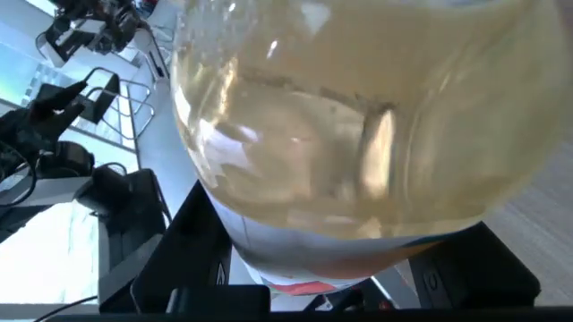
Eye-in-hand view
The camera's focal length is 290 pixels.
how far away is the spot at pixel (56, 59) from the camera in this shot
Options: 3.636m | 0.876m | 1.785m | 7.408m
1.785m
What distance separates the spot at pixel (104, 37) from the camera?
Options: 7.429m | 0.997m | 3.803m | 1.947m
1.947m
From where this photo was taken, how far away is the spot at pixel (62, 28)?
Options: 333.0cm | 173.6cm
173.6cm
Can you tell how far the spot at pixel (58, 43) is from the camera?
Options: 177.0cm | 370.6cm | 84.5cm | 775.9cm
177.0cm
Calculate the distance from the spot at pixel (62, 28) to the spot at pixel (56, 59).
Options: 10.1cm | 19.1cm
19.1cm
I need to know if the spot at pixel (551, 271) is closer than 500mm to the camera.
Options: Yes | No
Yes
